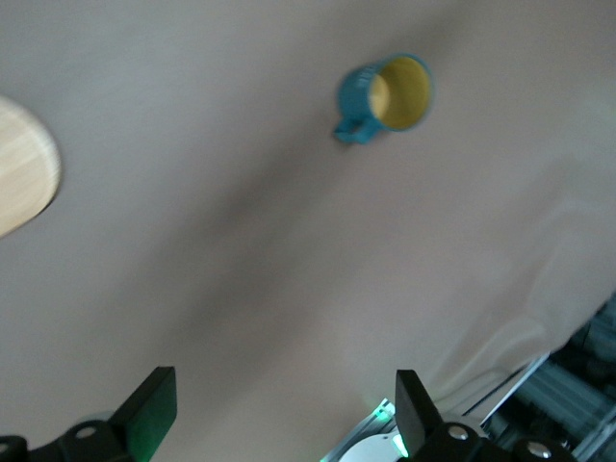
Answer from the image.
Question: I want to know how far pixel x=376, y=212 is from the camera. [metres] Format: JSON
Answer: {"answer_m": 0.546}

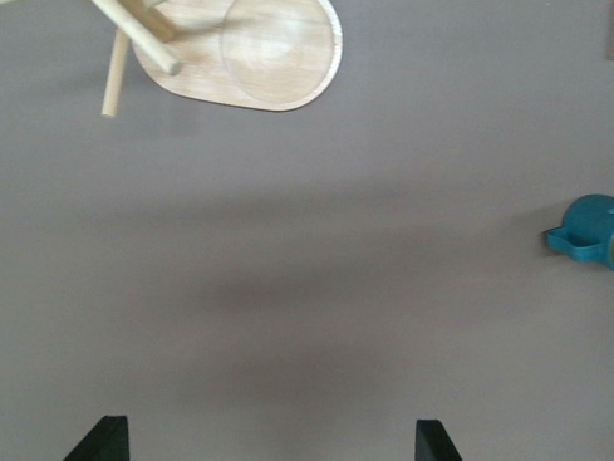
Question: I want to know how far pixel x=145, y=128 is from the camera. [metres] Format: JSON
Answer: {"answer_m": 0.532}

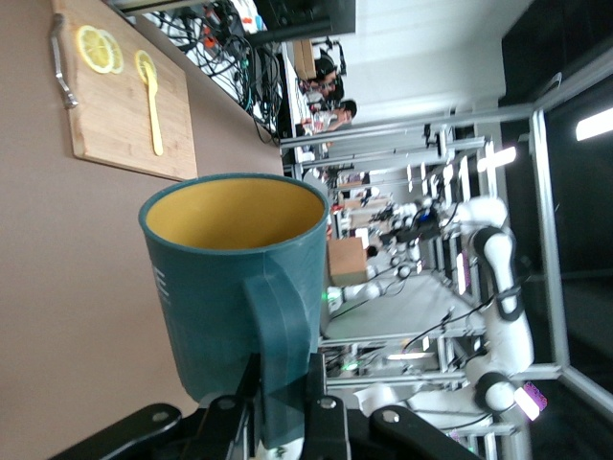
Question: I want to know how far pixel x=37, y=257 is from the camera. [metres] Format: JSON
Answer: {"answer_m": 0.402}

